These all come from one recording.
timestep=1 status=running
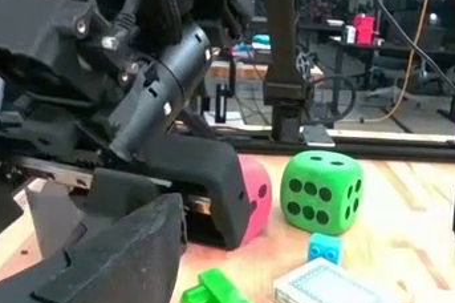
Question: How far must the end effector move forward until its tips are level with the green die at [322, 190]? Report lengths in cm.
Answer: 34.0 centimeters

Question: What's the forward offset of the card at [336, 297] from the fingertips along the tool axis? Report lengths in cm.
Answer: 20.3 centimeters

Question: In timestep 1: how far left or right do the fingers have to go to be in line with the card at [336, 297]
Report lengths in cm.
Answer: right by 3.1 centimeters

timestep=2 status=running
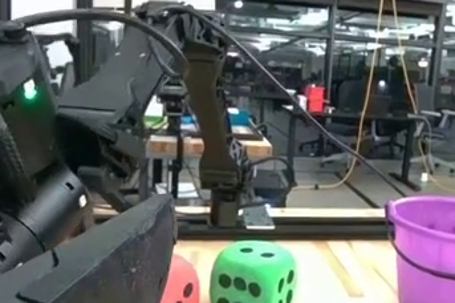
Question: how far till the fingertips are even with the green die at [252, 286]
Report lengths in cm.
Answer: 28.5 centimeters

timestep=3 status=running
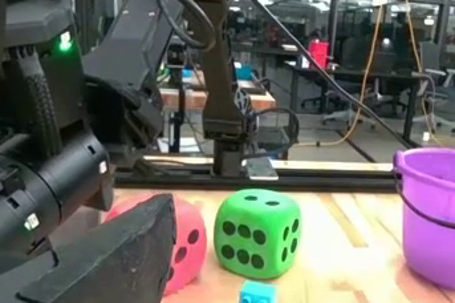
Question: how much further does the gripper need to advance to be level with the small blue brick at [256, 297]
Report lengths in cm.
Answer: 22.4 centimeters

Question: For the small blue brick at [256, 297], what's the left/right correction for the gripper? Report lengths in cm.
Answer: left by 3.8 centimeters

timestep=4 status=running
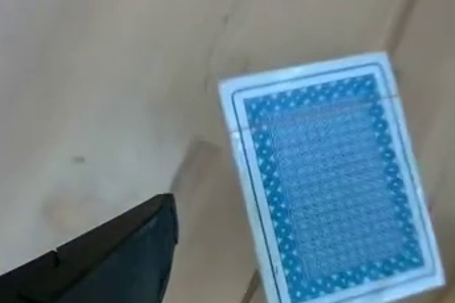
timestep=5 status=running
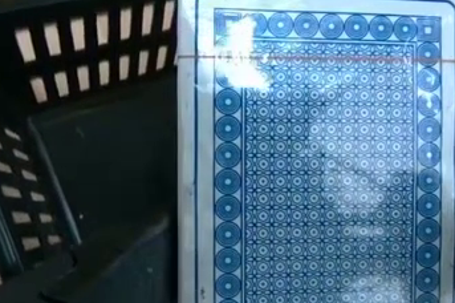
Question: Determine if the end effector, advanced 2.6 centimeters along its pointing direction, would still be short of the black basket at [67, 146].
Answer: yes

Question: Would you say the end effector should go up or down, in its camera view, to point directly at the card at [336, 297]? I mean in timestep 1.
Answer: down

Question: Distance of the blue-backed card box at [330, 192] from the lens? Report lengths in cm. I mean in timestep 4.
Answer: 15.4 centimeters

